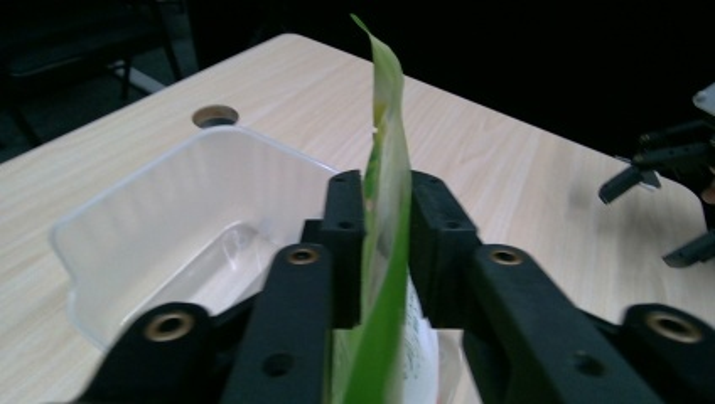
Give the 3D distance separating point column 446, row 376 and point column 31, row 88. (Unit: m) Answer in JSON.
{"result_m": 1.063}
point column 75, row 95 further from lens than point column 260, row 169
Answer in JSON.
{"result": true}
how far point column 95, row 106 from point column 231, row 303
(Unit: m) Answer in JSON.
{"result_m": 1.515}
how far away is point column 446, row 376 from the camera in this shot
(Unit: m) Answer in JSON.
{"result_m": 0.245}
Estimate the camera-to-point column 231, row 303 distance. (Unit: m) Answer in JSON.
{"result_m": 0.261}
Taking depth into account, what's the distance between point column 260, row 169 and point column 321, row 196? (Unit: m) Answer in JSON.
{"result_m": 0.052}
